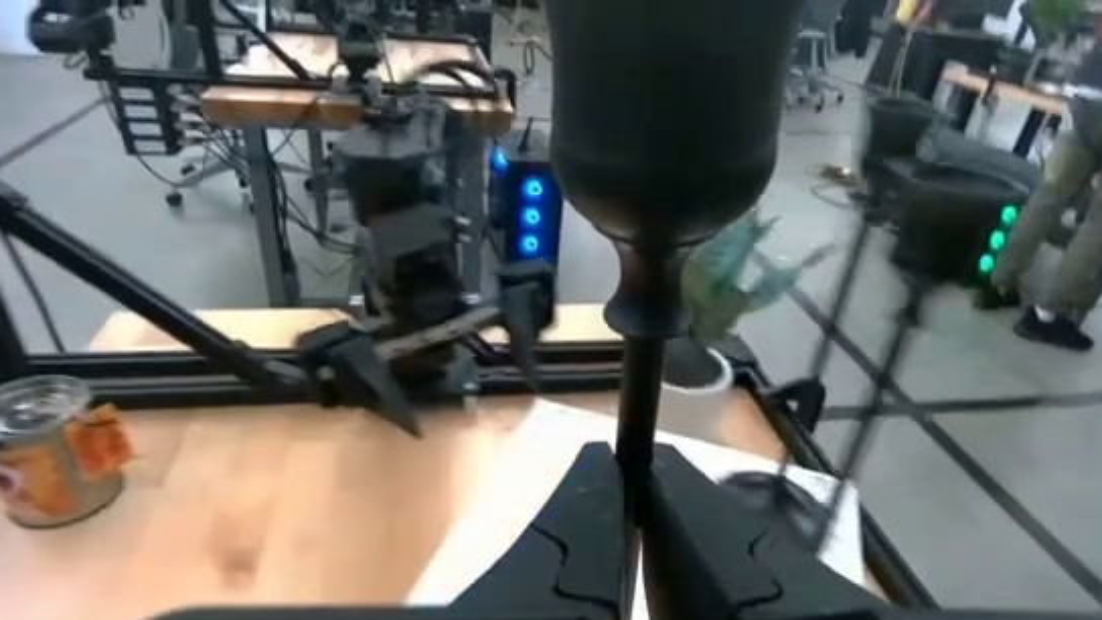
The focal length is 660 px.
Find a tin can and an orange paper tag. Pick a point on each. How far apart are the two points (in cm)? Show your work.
Tin can: pixel (33, 408), depth ≈ 47.5 cm
Orange paper tag: pixel (96, 432), depth ≈ 48.5 cm
Difference in the image plane ≈ 4.4 cm
Depth difference = 48.5 − 47.5 = 1.0 cm
Distance = √(difference in the image plane² + depth difference²) = √(4.4² + 1.0²) = 4.5 cm
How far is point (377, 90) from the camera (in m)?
1.682
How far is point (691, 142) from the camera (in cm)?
7.7
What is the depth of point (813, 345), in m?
2.529
